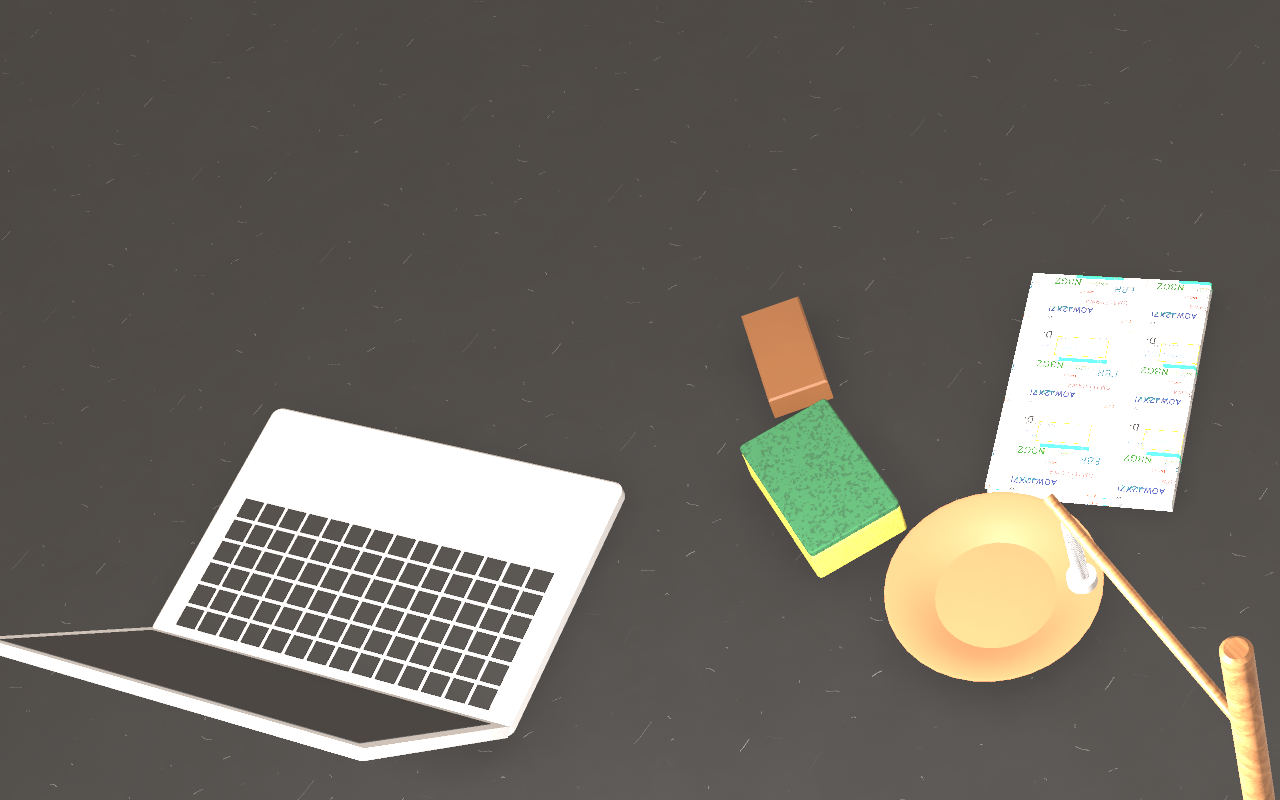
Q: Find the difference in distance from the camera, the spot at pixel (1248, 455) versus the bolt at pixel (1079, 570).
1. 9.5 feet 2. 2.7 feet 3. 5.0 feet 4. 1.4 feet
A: 4
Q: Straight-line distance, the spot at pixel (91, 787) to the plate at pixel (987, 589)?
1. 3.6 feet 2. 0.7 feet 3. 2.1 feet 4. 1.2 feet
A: 3
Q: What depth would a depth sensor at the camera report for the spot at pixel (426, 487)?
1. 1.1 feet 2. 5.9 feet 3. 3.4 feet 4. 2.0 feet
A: 2
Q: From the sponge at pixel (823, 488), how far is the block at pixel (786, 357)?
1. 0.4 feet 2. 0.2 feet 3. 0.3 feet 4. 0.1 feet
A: 1
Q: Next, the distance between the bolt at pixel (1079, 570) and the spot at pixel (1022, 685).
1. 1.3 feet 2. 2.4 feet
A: 1
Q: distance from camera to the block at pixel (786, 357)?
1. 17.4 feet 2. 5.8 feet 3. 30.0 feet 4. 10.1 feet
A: 2
